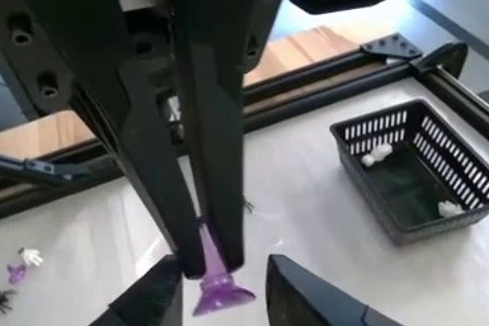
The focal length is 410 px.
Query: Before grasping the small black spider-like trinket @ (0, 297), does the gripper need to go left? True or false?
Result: true
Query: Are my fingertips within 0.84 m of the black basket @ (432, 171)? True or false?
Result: true
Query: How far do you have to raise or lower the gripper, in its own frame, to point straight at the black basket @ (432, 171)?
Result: Move the gripper 0.065 m down.
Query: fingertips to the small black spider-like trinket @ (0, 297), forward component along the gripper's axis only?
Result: About 0.303 m along the axis.
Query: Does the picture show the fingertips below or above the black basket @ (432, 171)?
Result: In the picture, the fingertips are below the black basket @ (432, 171).
